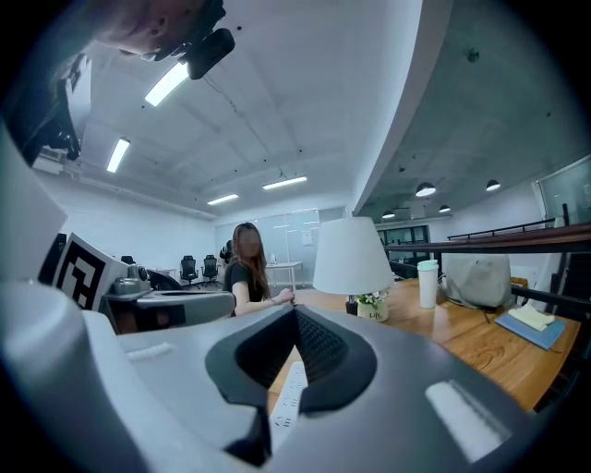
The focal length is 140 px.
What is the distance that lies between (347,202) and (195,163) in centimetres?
465.5

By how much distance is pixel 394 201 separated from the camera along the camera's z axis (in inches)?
199.04

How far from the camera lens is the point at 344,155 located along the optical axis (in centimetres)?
352.6

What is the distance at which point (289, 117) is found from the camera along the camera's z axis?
2.34m

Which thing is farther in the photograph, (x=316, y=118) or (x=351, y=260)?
(x=316, y=118)

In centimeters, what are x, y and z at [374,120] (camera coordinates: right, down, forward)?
(102.1, -150.2, 134.1)

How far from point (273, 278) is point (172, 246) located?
3.57 meters

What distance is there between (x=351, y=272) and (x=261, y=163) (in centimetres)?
427.9

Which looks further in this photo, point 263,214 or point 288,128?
point 263,214

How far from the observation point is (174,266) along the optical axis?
12.103ft

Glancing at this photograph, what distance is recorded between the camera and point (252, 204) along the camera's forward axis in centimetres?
493.2

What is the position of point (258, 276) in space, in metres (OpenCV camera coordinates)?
(-0.235, 0.252, 0.855)

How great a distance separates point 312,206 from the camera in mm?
4375

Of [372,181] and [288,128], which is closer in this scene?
[372,181]

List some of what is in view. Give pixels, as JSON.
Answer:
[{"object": "white ceiling", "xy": [295, 102]}]

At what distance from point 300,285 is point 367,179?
3.38 meters

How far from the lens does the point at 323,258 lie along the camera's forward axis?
330 mm

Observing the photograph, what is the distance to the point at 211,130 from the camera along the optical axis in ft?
7.59
